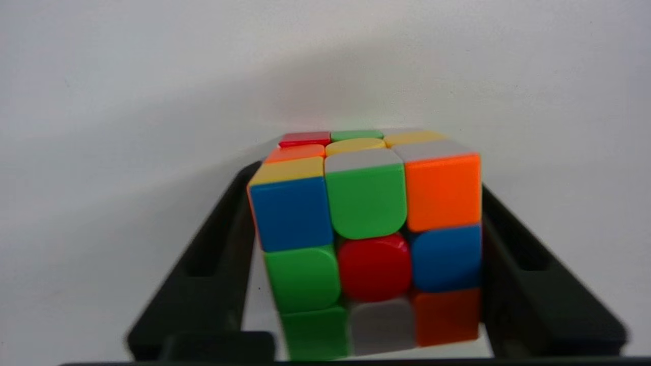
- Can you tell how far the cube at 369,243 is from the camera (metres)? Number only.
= 0.080
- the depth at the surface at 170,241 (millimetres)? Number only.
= 145
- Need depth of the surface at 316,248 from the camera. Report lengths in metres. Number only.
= 0.080
